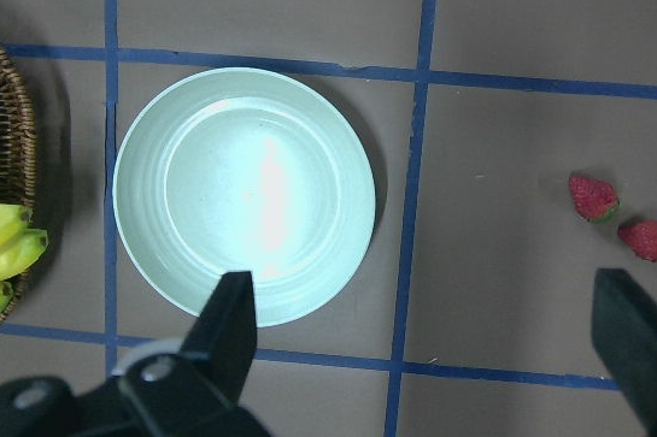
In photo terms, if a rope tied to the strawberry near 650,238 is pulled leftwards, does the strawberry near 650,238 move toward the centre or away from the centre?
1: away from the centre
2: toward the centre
2
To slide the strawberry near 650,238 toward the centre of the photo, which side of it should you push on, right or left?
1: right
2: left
1
